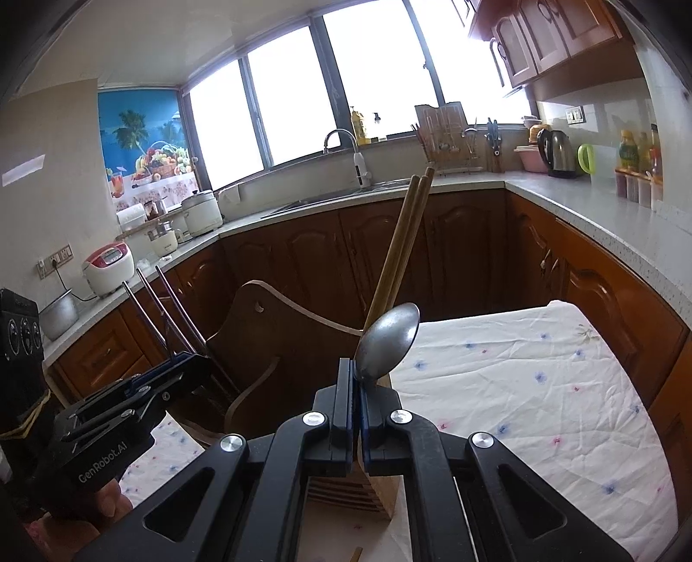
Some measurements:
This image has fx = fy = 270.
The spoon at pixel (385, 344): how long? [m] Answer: Maybe 0.037 meters.
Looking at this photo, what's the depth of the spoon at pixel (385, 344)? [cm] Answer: Looks like 9.7 centimeters.
